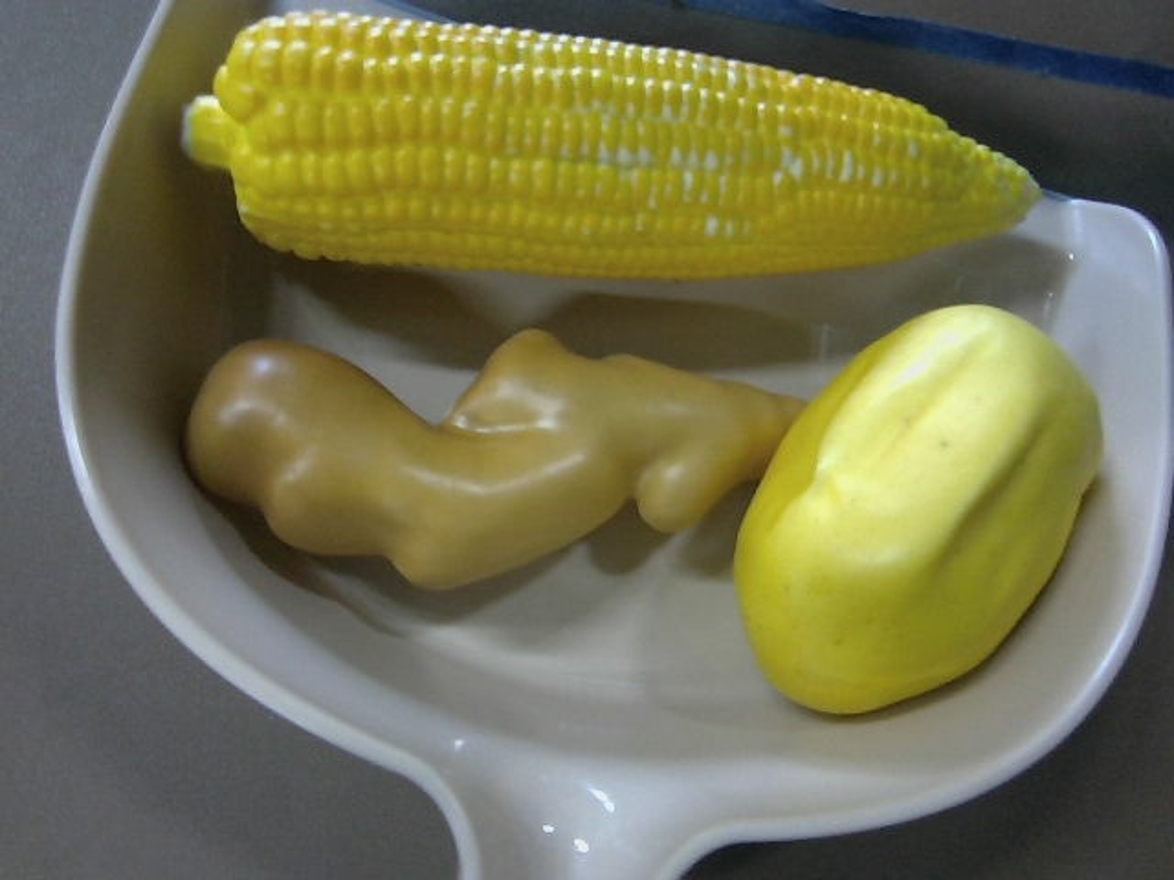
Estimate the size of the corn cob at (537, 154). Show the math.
Real span ~ 18.8 cm
Edge pixels: (187, 123), (1034, 199)
Apparent span = sqrt((1034 - 187)**2 + (199 - 123)**2) = 850 px
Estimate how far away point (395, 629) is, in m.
0.191
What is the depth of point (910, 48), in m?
0.239
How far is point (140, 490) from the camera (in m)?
0.168
